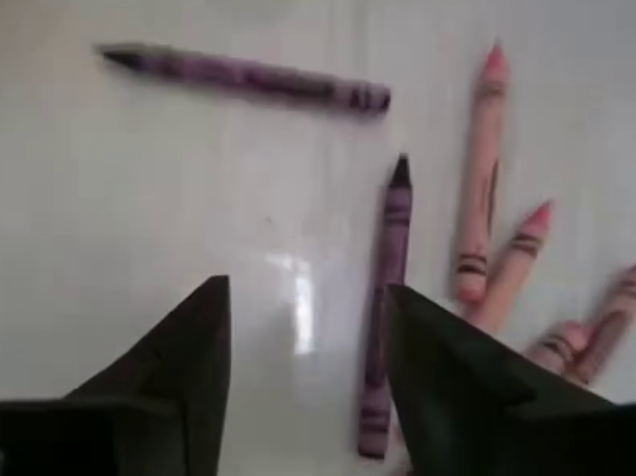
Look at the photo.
Prompt: Move the end effector until it points at the pink crayon at x=491, y=86 — how far in each direction, sideways and vertical?
(a) 70 mm left and 36 mm up
(b) 70 mm left and 36 mm down
(c) 70 mm right and 36 mm up
(d) 70 mm right and 36 mm down
Response: c

Prompt: The purple crayon at x=233, y=74 — how much sideways and how much up or down to line up?
(a) 19 mm left and 41 mm up
(b) 19 mm left and 41 mm down
Response: a

Prompt: Approach-axis distance from fingertips to the pink crayon at x=491, y=86, please.
(a) 52 mm
(b) 88 mm
Response: b

Prompt: Please tell me the depth of the purple crayon at x=233, y=74 as seen from the camera.
(a) 1388 mm
(b) 163 mm
(c) 334 mm
(d) 680 mm
Response: b

